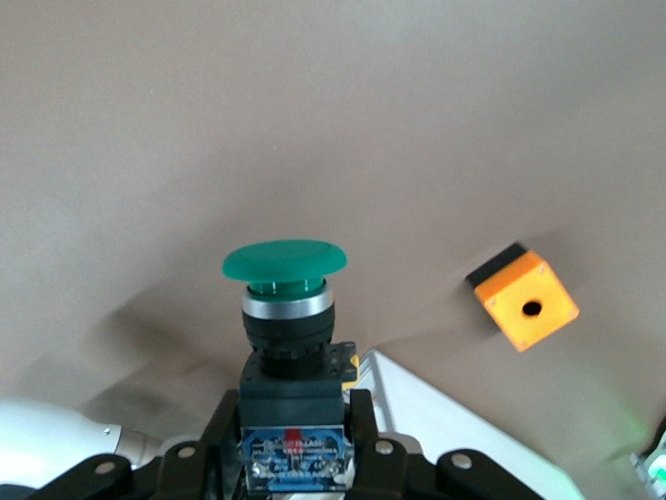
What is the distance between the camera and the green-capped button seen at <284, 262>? It's about 13.8 cm away.
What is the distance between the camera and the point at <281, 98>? It's about 42.7 cm away.
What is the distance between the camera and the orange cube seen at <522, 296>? It's about 44.6 cm away.
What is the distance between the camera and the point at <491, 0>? It's about 40.2 cm away.
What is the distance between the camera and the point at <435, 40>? It's about 41.3 cm away.
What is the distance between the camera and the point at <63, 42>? It's about 40.1 cm away.
